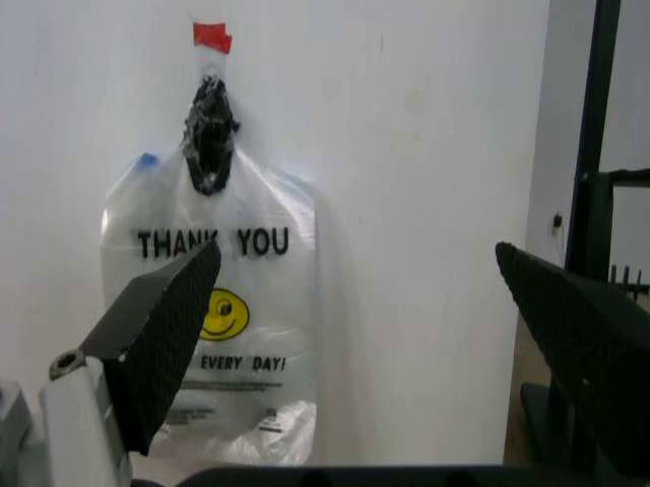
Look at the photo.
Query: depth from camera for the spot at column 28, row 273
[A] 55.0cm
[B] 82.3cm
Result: [A]
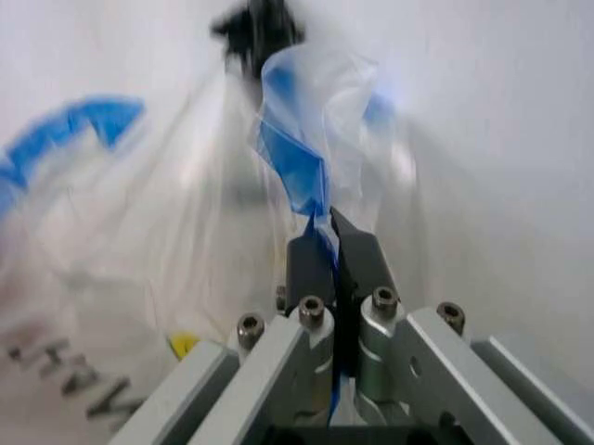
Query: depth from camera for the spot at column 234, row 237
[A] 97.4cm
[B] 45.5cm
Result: [B]
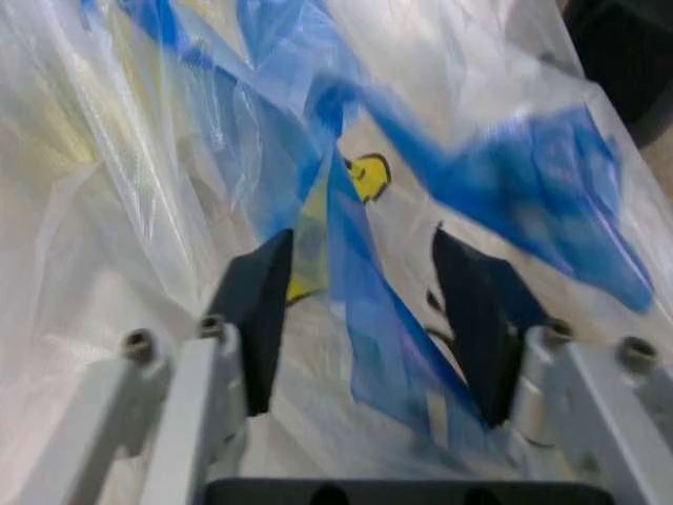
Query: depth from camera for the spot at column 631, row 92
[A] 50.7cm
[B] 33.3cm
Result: [A]
